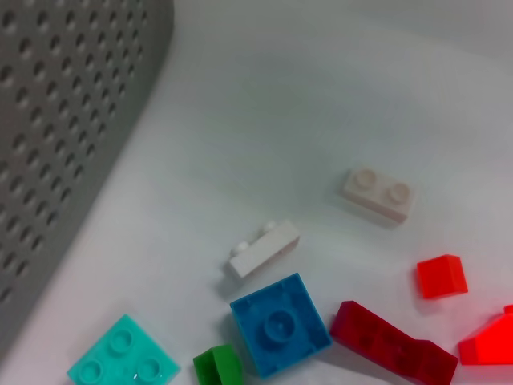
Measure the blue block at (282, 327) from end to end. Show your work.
Real size ≈ 3.2 cm
Endpoints: (264, 288), (298, 362)
Size in the image = √((298 − 264)² + (362 − 288)²) = 81 px
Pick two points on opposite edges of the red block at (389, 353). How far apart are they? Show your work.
Real size ≈ 1.5 cm
Endpoints: (383, 366), (401, 332)
Size in the image = √((401 − 383)² + (366 − 332)²) = 38 px
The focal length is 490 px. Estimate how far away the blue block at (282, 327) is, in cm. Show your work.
Depth = focal length × real size ÷ size in the image = 490 × 3.2 ÷ 81 = 19.4 cm
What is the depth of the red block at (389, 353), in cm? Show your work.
Depth = focal length × real size ÷ size in the image = 490 × 1.5 ÷ 38 = 19.3 cm
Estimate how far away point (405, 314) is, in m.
0.21
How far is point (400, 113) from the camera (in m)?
0.25
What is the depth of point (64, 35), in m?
0.15
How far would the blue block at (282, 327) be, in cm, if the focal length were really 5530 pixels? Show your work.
Depth = focal length × real size ÷ size in the image = 5530 × 3.2 ÷ 81 = 218.5 cm
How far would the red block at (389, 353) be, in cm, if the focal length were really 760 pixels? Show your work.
Depth = focal length × real size ÷ size in the image = 760 × 1.5 ÷ 38 = 30.0 cm
